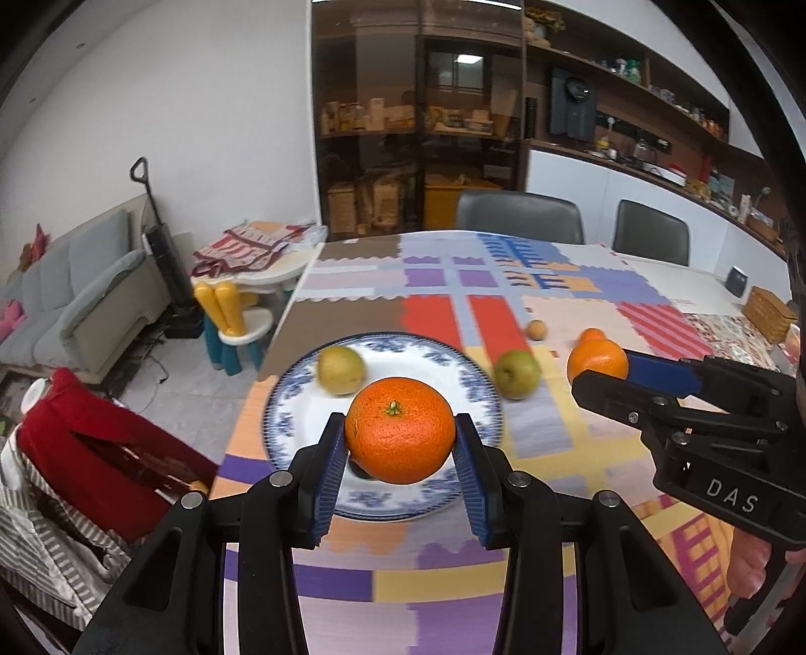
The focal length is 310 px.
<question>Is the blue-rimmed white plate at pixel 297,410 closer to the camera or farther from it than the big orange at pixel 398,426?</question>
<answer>Farther.</answer>
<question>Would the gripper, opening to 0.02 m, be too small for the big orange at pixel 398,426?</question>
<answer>Yep.</answer>
